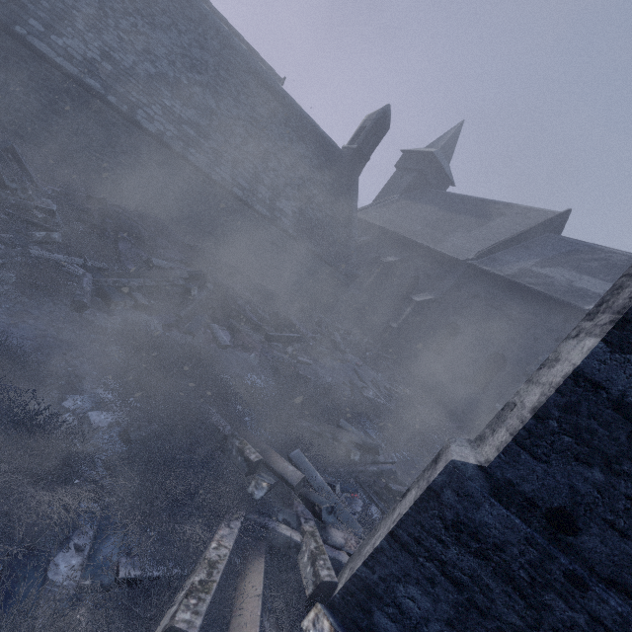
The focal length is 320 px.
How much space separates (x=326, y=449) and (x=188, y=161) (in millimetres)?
11674

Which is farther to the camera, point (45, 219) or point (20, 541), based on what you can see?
point (45, 219)

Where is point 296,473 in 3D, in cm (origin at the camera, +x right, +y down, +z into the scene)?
(-24, 193, 387)

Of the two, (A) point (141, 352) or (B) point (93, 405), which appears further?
(A) point (141, 352)

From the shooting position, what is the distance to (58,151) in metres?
10.6

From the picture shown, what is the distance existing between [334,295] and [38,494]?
15.5 m

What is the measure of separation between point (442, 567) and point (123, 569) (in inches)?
96.4

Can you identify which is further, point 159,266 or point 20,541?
point 159,266

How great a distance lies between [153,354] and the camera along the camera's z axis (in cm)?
494

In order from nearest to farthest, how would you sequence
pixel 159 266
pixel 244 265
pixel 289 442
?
1. pixel 289 442
2. pixel 159 266
3. pixel 244 265

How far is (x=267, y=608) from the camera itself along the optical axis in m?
2.59

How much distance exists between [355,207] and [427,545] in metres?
19.0

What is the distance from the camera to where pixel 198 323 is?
6.98m

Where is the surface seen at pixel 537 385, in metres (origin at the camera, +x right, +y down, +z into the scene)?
(1.81, 0.57, 2.58)

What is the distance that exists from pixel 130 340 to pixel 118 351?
1.65 ft

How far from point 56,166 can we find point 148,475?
36.0 feet

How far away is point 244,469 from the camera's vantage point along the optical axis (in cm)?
362

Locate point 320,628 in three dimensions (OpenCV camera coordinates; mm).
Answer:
(35, 2459, 2486)

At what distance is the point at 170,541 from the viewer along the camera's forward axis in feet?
9.23

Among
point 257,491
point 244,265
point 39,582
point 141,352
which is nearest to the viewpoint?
point 39,582

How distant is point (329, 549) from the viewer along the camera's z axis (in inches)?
133

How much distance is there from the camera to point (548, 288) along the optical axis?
14.2 metres

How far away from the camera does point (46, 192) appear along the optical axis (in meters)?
7.48
